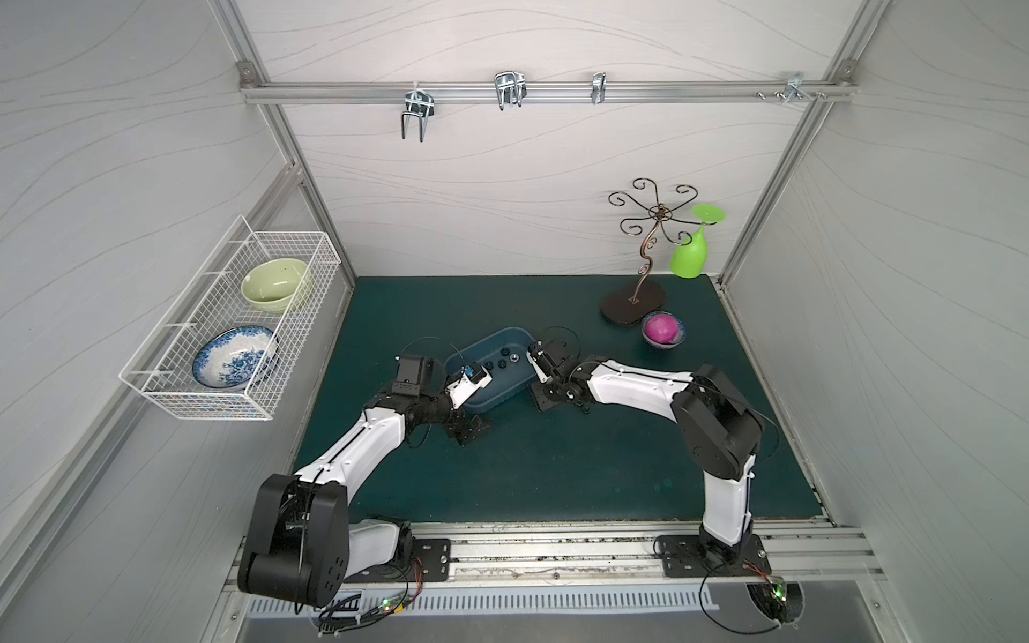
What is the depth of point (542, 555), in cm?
76.9
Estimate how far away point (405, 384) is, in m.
0.695
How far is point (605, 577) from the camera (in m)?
0.737
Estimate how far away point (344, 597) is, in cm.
72.8
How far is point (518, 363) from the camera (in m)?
1.029
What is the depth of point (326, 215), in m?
1.057
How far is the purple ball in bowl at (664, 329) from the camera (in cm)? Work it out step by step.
Actual size ≈ 11.2 cm
Edges: (664, 309), (664, 349)
Size in pixels = 349 − 309 = 40 px
Focal length ≈ 390 px
Depth = focal length × actual size / size in pixels = 390 × 11.2 / 40 = 109.2 cm
